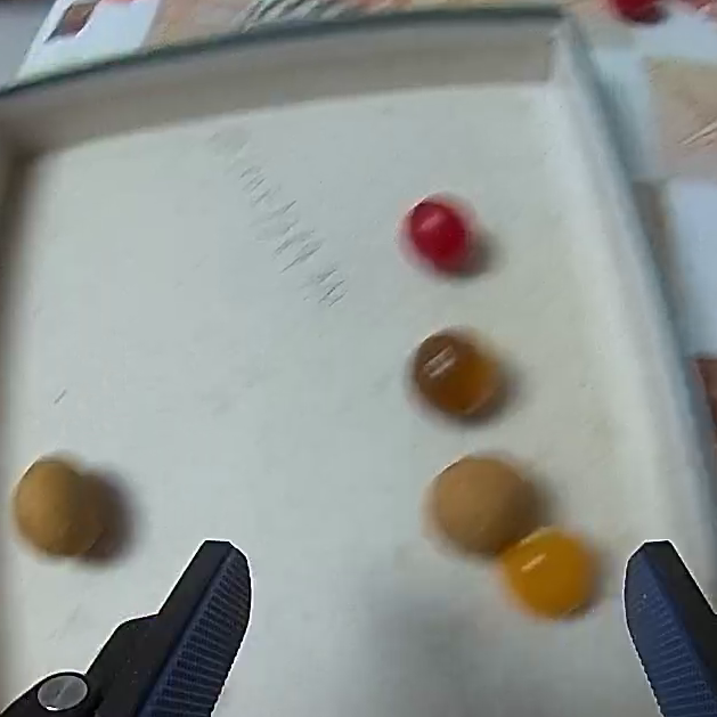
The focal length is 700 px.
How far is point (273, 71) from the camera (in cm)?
21.5
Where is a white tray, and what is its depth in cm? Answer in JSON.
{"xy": [66, 139], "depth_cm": 22.1}
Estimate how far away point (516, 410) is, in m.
0.188
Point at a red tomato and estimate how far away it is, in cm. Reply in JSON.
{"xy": [440, 236], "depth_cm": 19.0}
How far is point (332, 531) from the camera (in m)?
0.175
